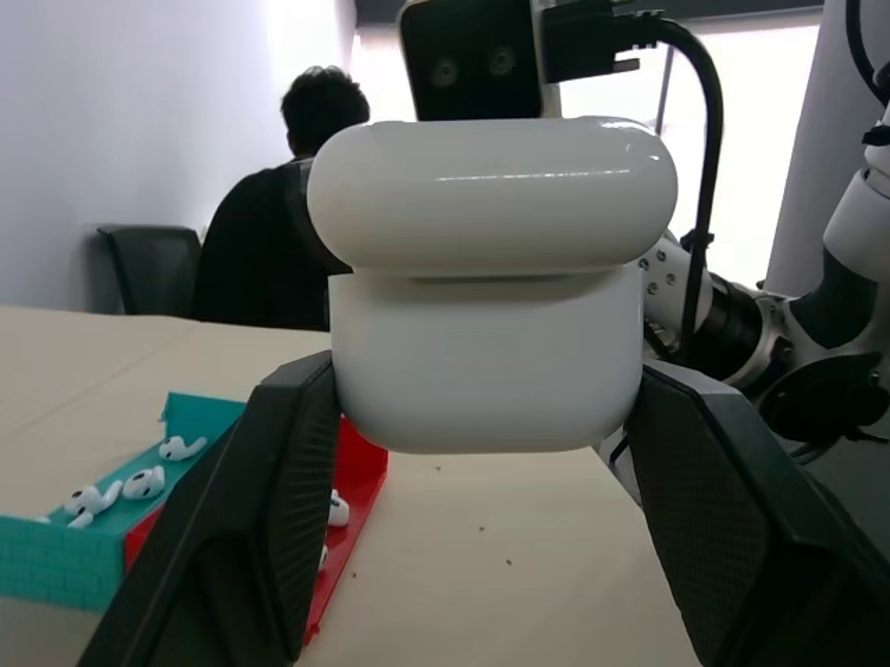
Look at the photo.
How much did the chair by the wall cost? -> The photo can't show what the chair cost, so I can't tell.
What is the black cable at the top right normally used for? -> It is normally used to carry power or data to a device.
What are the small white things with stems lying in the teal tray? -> Wireless earbuds
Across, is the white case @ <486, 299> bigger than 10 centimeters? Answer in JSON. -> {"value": false}
